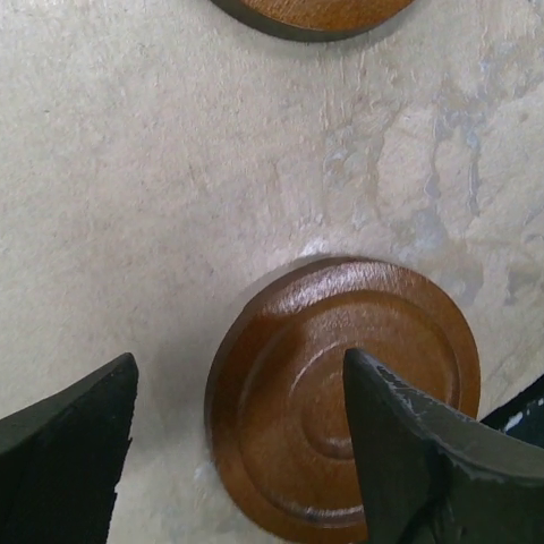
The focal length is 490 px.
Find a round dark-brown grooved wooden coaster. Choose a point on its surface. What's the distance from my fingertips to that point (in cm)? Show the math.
Where the fingertips would meet: pixel (243, 359), depth ≈ 14.8 cm
Round dark-brown grooved wooden coaster: pixel (350, 303), depth ≈ 17.5 cm
Forward = object depth - fingertip depth = 17.5 - 14.8 = 2.7 cm
Right of the fingertips ≈ 3.7 cm
Down from the fingertips ≈ -1.6 cm
Distance = sqrt(forward^2 + right^2 + down^2) = sqrt(2.7^2 + 3.7^2 + (-1.6)^2) = 4.9 cm
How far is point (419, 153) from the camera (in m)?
0.183
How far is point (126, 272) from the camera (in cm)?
15.8
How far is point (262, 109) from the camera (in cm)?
16.4
